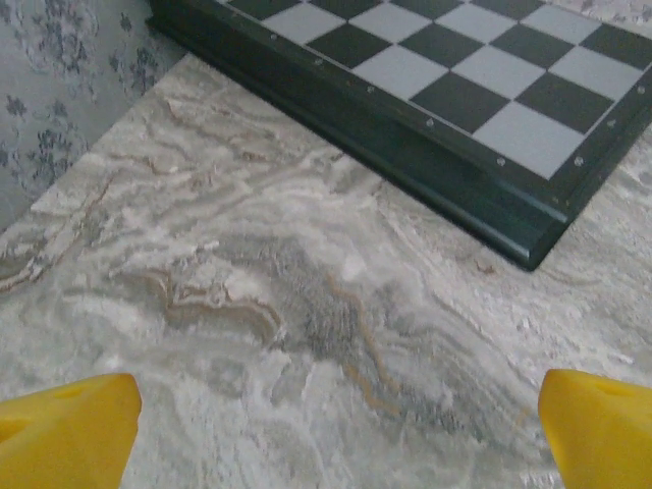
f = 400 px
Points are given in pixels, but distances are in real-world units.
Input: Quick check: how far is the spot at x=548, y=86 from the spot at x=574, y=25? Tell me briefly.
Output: Somewhere around 0.077 meters.
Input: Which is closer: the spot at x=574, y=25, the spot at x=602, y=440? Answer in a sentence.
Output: The spot at x=602, y=440 is nearer the lens.
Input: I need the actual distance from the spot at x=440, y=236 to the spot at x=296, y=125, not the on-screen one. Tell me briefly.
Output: 0.119 meters or so.
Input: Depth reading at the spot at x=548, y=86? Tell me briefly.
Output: Estimated at 0.218 meters.
